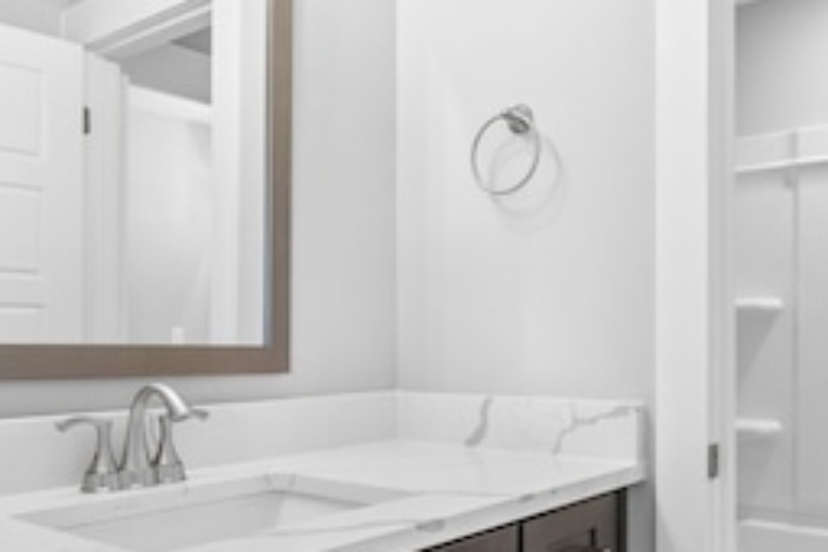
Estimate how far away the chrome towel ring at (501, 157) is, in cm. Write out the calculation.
Edges: (508, 106), (508, 198)
Real size ≈ 17.8 cm
Size in pixels = 198 - 106 = 92 px
Focal length ≈ 900 px
Depth = focal length * real size / size in pixels = 900 * 17.8 / 92 = 174.1 cm
